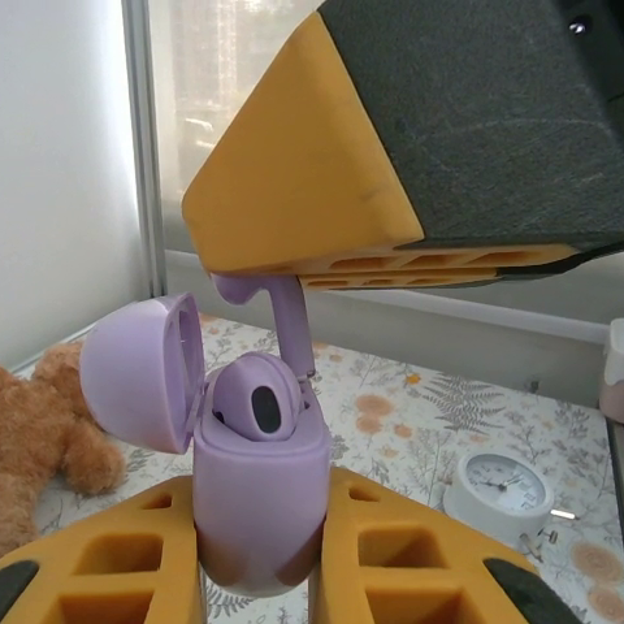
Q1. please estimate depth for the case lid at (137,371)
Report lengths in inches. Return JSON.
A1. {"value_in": 2.8}

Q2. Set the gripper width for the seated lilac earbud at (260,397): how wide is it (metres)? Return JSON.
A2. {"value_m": 0.013}

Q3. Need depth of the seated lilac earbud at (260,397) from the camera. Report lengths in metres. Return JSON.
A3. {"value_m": 0.071}

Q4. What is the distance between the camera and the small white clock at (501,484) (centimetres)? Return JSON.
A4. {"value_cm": 45.6}

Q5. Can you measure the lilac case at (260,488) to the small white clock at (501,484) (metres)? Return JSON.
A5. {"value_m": 0.469}

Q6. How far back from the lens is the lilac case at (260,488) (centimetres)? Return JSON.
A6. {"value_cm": 6.7}

